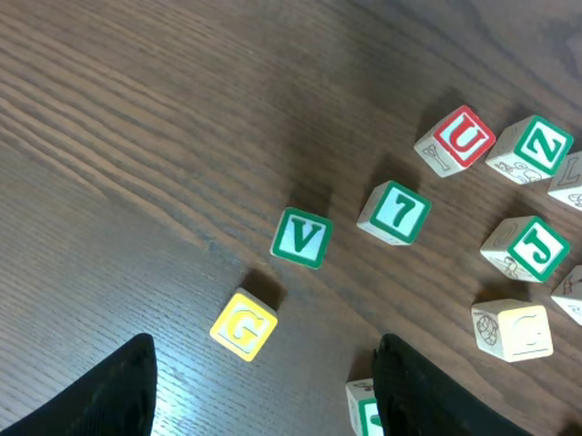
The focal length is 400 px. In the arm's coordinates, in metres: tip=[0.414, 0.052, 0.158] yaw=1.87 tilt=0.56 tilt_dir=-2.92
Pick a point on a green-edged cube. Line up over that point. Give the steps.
Green-edged cube: at (303, 230)
Where the gripper would land: (249, 299)
Offset right in the image ≈ 0.031 m
Offset up in the image ≈ 0.041 m
Image right, in the arm's axes = (cos(yaw), sin(yaw)) = (cos(1.87), sin(1.87)) = (-0.295, 0.956)
Image up, in the arm's axes = (-sin(yaw), cos(yaw)) = (-0.956, -0.295)
Move = offset right * image right + offset up * image up = 0.031 * (-0.295, 0.956) + 0.041 * (-0.956, -0.295) = (-0.048, 0.018) m
Goal = tip + move = (0.414, 0.052) + (-0.048, 0.018) = (0.366, 0.070) m
Length of the move = sqrt((-0.048)^2 + 0.018^2) = 0.051 m
Already lined up (within 0.02 m)? 0.051 >= 0.02, so no
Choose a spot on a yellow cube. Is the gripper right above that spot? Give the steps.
Yellow cube: at (247, 321)
Where the gripper would land: (249, 299)
Offset right in the image ≈ -0.002 m
Offset up in the image ≈ -0.012 m
Image right, in the arm's axes = (cos(yaw), sin(yaw)) = (cos(1.87), sin(1.87)) = (-0.295, 0.956)
Image up, in the arm's axes = (-sin(yaw), cos(yaw)) = (-0.956, -0.295)
Move = offset right * image right + offset up * image up = -0.002 * (-0.295, 0.956) + (-0.012) * (-0.956, -0.295) = (0.012, 0.002) m
Goal = tip + move = (0.414, 0.052) + (0.012, 0.002) = (0.426, 0.054) m
Length of the move = sqrt(0.012^2 + 0.002^2) = 0.012 m
Lined up (within 0.02 m)? 0.012 < 0.02, so yes
